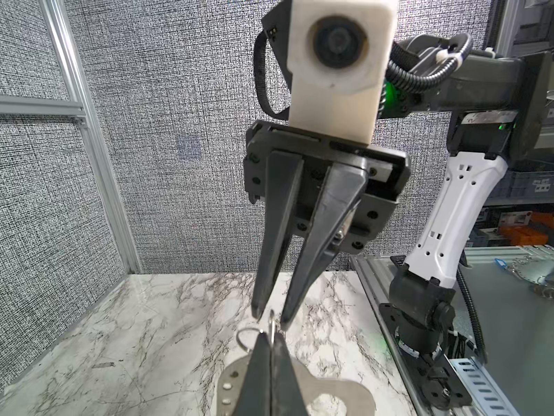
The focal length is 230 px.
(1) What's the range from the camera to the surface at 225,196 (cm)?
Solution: 69.4 cm
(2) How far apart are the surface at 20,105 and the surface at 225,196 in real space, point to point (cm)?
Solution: 46.9 cm
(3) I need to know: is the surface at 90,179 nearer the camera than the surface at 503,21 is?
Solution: nope
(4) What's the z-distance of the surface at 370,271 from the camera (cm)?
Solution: 66.5 cm
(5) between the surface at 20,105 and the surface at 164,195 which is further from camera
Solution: the surface at 164,195
